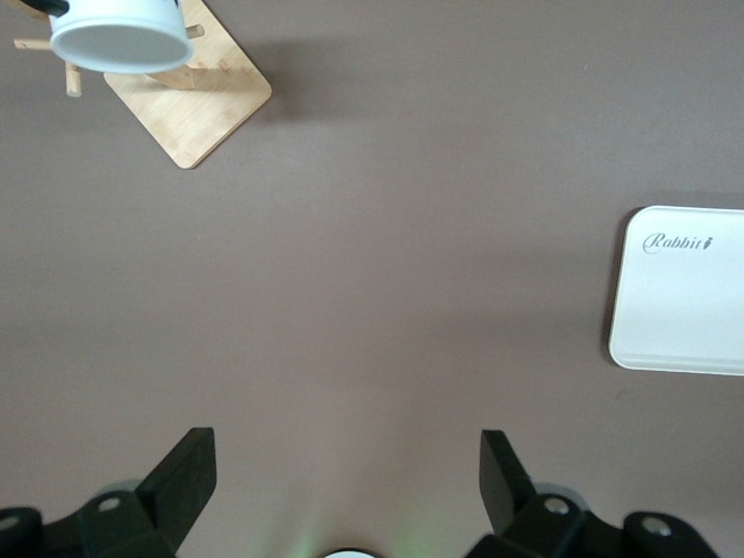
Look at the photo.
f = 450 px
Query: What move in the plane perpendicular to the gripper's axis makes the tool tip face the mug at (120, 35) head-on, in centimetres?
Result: left: 17.2, up: 22.5
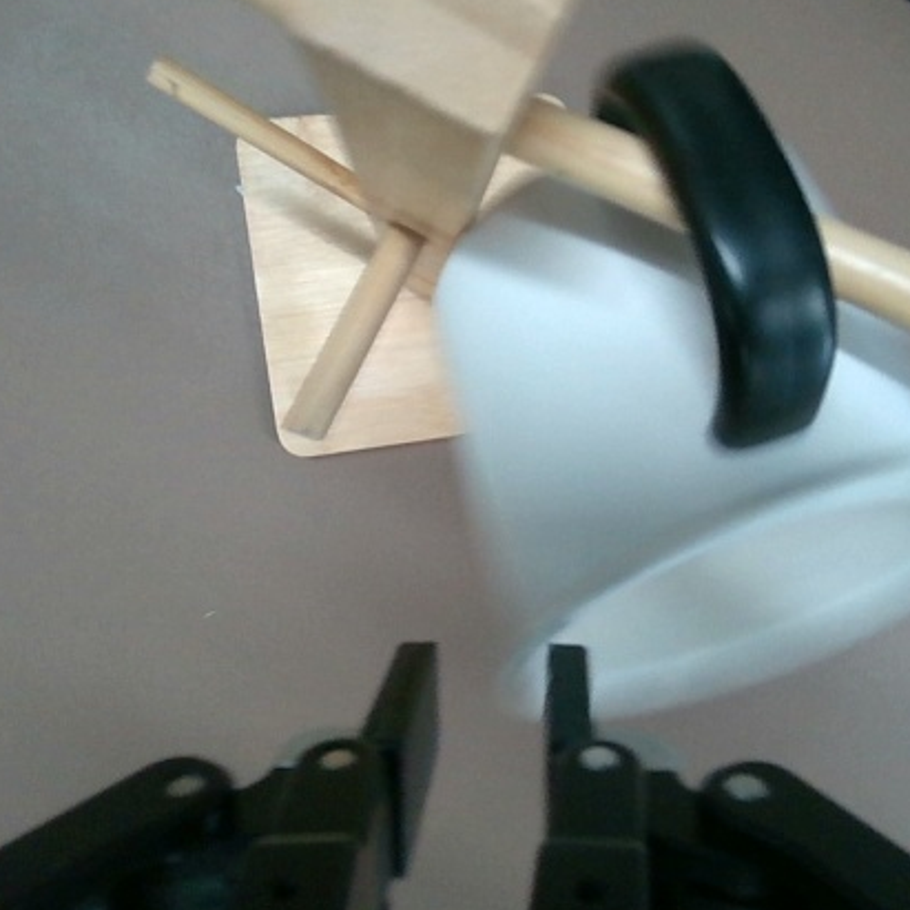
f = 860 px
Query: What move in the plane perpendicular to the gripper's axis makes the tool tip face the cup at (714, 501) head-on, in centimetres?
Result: right: 3.9, up: 4.7
